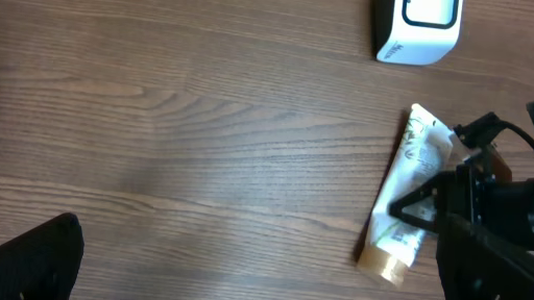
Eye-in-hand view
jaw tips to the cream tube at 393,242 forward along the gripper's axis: 20.3 cm
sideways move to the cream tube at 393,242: right 15.3 cm
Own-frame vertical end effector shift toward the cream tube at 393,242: down
